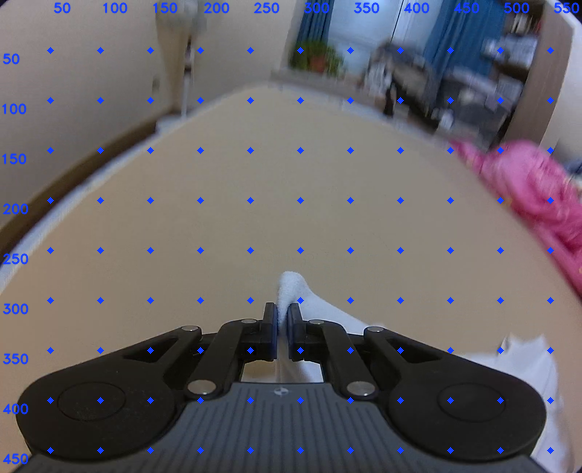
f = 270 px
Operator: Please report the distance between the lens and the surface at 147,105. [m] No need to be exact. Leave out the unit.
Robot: 1.5
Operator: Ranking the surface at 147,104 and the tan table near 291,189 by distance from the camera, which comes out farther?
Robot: surface at 147,104
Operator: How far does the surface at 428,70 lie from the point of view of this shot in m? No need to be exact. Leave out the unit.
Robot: 1.6
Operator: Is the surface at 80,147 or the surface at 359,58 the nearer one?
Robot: surface at 80,147
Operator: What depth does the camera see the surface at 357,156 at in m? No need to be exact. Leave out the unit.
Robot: 0.7
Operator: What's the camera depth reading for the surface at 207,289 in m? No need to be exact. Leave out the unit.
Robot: 0.3
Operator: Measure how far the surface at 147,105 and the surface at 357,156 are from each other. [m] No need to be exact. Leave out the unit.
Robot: 1.6
